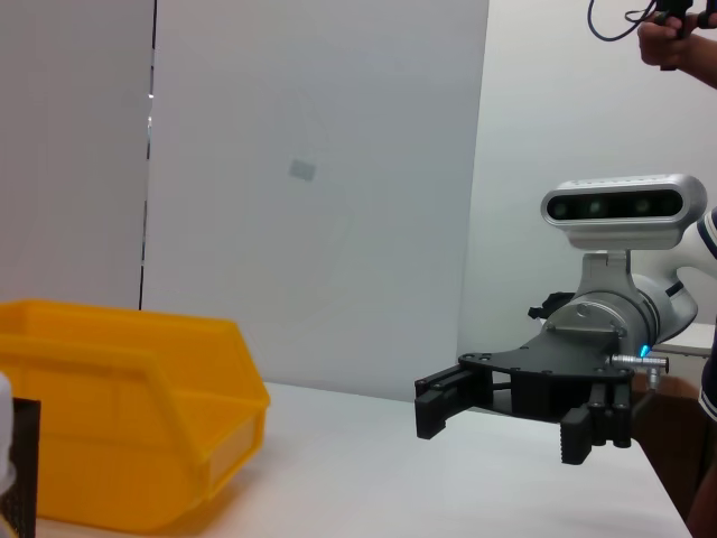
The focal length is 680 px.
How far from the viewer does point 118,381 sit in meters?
0.423

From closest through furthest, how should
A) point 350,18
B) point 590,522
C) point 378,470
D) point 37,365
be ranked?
point 37,365 → point 590,522 → point 378,470 → point 350,18

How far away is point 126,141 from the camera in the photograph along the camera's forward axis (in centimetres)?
81.9

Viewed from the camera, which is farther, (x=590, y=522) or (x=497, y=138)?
(x=497, y=138)

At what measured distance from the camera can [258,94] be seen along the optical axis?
837mm

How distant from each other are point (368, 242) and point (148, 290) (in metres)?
0.295

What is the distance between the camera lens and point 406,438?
690mm

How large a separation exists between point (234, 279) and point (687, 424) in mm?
2103

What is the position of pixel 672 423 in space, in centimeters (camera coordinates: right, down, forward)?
(113.0, 53.1, 242.2)

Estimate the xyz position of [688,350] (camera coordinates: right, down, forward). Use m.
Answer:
(0.952, 0.221, 1.946)

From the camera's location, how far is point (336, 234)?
0.838m

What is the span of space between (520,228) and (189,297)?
83.85 inches

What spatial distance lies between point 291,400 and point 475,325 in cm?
217.8

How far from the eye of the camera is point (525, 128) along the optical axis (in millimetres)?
2742

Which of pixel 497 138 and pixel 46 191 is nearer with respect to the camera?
pixel 46 191

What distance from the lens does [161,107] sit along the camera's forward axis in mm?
859

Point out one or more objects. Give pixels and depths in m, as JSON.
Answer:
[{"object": "yellow bin", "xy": [134, 416], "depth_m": 0.425}]

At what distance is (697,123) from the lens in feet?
8.633
